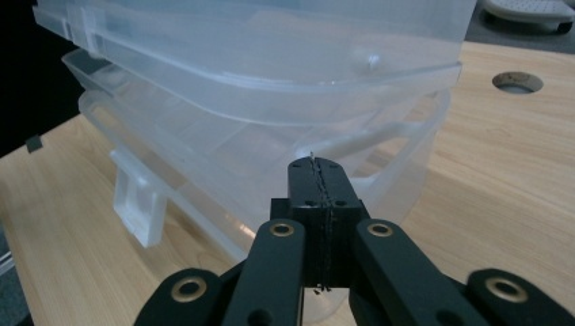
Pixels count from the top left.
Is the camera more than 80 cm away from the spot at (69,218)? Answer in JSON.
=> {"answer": false}
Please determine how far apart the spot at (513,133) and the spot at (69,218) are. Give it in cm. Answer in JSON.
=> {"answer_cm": 49}
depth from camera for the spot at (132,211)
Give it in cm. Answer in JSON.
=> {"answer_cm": 23}
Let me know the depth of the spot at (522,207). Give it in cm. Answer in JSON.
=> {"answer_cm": 24}
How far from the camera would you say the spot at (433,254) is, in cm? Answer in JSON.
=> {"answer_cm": 23}
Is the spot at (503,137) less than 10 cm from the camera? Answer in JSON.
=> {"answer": false}
